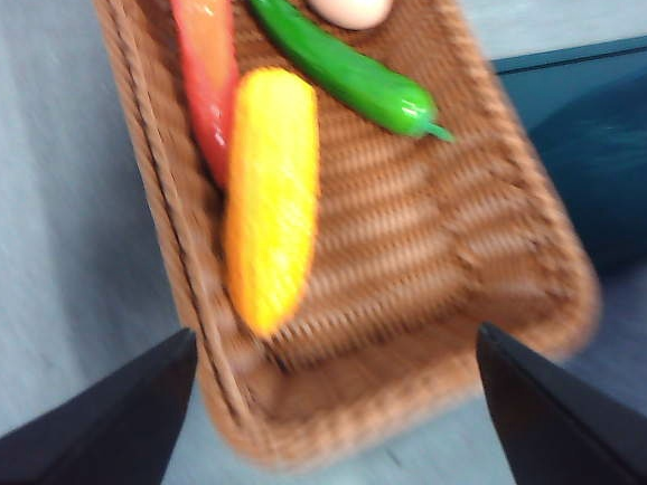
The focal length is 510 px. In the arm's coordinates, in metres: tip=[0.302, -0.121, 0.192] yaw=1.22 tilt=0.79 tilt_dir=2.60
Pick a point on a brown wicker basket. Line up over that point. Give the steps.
Brown wicker basket: pixel (532, 251)
Spot straight below the gripper: (289, 390)
Offset right in the image ≈ 0.129 m
Offset up in the image ≈ 0.073 m
Image right, in the arm's axes = (cos(yaw), sin(yaw)) = (cos(1.22), sin(1.22)) = (0.344, 0.939)
Image up, in the arm's axes = (-sin(yaw), cos(yaw)) = (-0.939, 0.344)
Move = offset right × image right + offset up × image up = 0.129 × (0.344, 0.939) + 0.073 × (-0.939, 0.344) = (-0.024, 0.146) m
New position = tip + move = (0.302, -0.121) + (-0.024, 0.146) = (0.278, 0.025) m
Distance to move = √((-0.024)² + 0.146²) = 0.148 m
Lined up before moving (within 0.02 m)? 0.148 ≥ 0.02, so no
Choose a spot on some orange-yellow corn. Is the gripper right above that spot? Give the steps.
Orange-yellow corn: pixel (269, 200)
Spot straight below the gripper: (289, 390)
Offset right in the image ≈ -0.015 m
Offset up in the image ≈ 0.088 m
Image right, in the arm's axes = (cos(yaw), sin(yaw)) = (cos(1.22), sin(1.22)) = (0.344, 0.939)
Image up, in the arm's axes = (-sin(yaw), cos(yaw)) = (-0.939, 0.344)
Move = offset right × image right + offset up × image up = -0.015 × (0.344, 0.939) + 0.088 × (-0.939, 0.344) = (-0.088, 0.016) m
New position = tip + move = (0.302, -0.121) + (-0.088, 0.016) = (0.214, -0.105) m
Distance to move = √((-0.088)² + 0.016²) = 0.089 m
Lined up (within 0.02 m)? 0.089 ≥ 0.02, so no
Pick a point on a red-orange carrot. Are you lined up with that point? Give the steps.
Red-orange carrot: pixel (202, 49)
Spot straight below the gripper: (289, 390)
Offset right in the image ≈ -0.057 m
Offset up in the image ≈ 0.176 m
Image right, in the arm's axes = (cos(yaw), sin(yaw)) = (cos(1.22), sin(1.22)) = (0.344, 0.939)
Image up, in the arm's axes = (-sin(yaw), cos(yaw)) = (-0.939, 0.344)
Move = offset right × image right + offset up × image up = -0.057 × (0.344, 0.939) + 0.176 × (-0.939, 0.344) = (-0.185, 0.007) m
New position = tip + move = (0.302, -0.121) + (-0.185, 0.007) = (0.117, -0.114) m
Distance to move = √((-0.185)² + 0.007²) = 0.185 m
Lined up (within 0.02 m)? 0.185 ≥ 0.02, so no
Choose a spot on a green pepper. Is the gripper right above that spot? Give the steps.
Green pepper: pixel (336, 60)
Spot straight below the gripper: (289, 390)
Offset right in the image ≈ 0.021 m
Offset up in the image ≈ 0.191 m
Image right, in the arm's axes = (cos(yaw), sin(yaw)) = (cos(1.22), sin(1.22)) = (0.344, 0.939)
Image up, in the arm's axes = (-sin(yaw), cos(yaw)) = (-0.939, 0.344)
Move = offset right × image right + offset up × image up = 0.021 × (0.344, 0.939) + 0.191 × (-0.939, 0.344) = (-0.172, 0.085) m
New position = tip + move = (0.302, -0.121) + (-0.172, 0.085) = (0.130, -0.036) m
Distance to move = √((-0.172)² + 0.085²) = 0.192 m
Lined up (within 0.02 m)? 0.192 ≥ 0.02, so no
